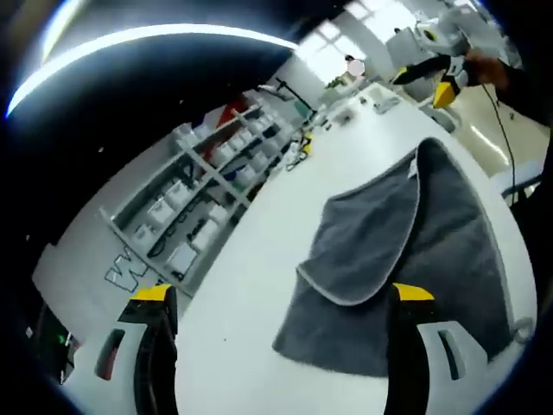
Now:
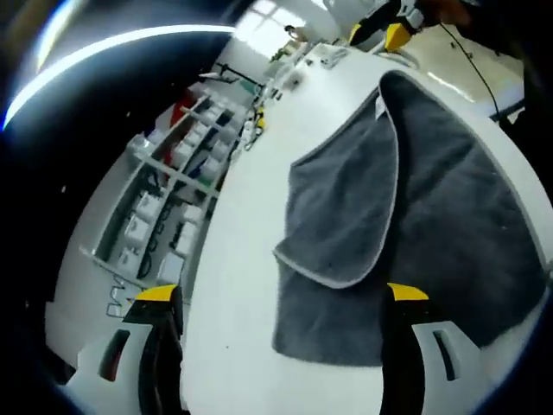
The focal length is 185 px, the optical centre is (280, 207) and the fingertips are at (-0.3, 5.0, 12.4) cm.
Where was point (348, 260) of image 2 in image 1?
[355, 286]
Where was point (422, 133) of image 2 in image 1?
[441, 197]
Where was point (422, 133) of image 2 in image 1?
[440, 196]
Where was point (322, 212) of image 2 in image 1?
[344, 244]
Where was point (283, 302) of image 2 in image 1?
[294, 309]
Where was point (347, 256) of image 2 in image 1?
[356, 282]
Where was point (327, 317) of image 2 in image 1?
[329, 328]
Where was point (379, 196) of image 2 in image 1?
[392, 243]
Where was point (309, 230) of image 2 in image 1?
[330, 256]
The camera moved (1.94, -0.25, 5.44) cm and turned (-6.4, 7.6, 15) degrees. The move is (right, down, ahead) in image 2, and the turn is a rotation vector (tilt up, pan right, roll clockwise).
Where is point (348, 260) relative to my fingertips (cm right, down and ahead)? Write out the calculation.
In image 1: (355, 286)
Lens distortion: too large to triangulate
Depth by eye ≈ 18.1 cm
Right of the camera ≈ 7.2 cm
Down from the camera ≈ 5.7 cm
Offset = (right, down, depth) - fingertips = (7.2, 5.7, 18.1) - (-0.3, 5.0, 12.4) = (7.5, 0.7, 5.7) cm
If I closed now, would that point be between the fingertips? no
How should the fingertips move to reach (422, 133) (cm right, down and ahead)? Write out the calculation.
In image 1: (441, 197)
Lens distortion: too large to triangulate
Depth by eye ≈ 15.4 cm
Right of the camera ≈ 16.7 cm
Down from the camera ≈ -8.6 cm
Offset = (right, down, depth) - fingertips = (16.7, -8.6, 15.4) - (-0.3, 5.0, 12.4) = (17.0, -13.6, 3.0) cm
If I closed now, would that point be between the fingertips? no
